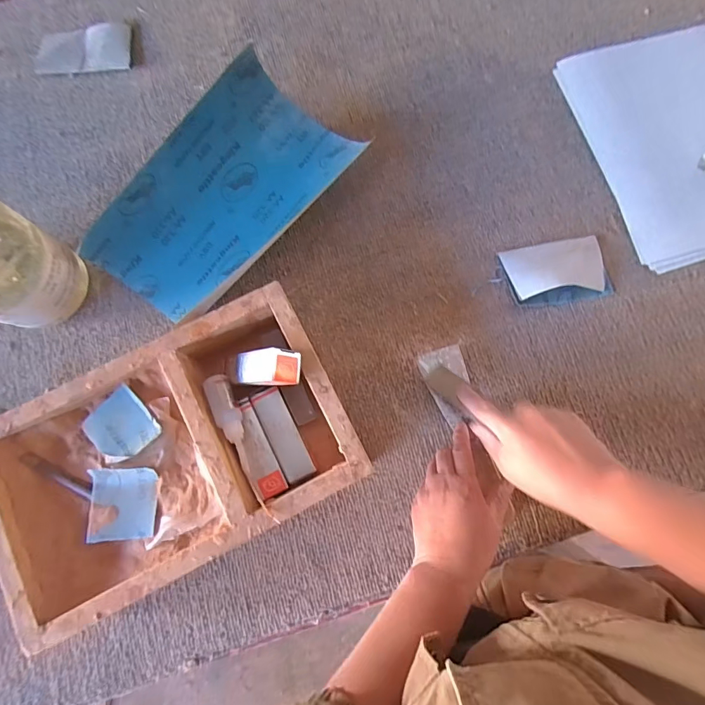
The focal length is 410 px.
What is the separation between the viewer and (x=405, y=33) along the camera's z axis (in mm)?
525

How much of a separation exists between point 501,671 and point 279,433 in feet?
0.815

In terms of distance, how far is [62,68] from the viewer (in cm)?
51.1

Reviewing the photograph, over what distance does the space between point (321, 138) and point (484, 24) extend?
26.9 cm

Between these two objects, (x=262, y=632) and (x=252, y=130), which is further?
(x=252, y=130)

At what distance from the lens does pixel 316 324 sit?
0.455 metres

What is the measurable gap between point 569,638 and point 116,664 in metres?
0.400

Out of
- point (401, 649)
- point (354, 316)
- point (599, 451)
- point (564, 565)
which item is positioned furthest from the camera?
point (354, 316)

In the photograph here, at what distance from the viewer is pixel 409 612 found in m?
0.306

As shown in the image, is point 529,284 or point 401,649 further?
point 529,284

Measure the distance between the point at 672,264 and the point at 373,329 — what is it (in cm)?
33.9

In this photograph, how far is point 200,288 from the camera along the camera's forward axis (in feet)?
1.505

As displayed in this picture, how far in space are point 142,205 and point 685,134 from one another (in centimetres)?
62.8

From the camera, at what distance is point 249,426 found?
0.388m

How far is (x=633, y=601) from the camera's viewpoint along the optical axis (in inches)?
13.04

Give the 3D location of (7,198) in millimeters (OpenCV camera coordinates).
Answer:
(-402, -179, 484)

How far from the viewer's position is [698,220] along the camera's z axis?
469 millimetres

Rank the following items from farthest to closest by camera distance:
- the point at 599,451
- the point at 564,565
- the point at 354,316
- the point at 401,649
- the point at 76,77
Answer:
1. the point at 76,77
2. the point at 354,316
3. the point at 564,565
4. the point at 599,451
5. the point at 401,649

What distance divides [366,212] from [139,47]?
36.1 cm

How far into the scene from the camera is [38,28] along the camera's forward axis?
0.531 metres

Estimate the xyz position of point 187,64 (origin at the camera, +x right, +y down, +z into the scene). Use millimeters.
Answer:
(-206, -360, 519)

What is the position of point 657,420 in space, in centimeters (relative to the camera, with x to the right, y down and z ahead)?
(31.7, 7.0, 43.2)

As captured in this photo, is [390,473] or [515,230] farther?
[515,230]
